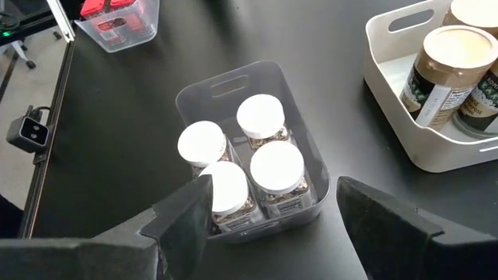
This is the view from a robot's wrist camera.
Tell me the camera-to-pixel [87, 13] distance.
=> I'd estimate 53.6 cm.
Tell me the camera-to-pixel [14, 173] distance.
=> I'd estimate 183.1 cm.
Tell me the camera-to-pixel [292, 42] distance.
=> I'd estimate 45.2 cm.
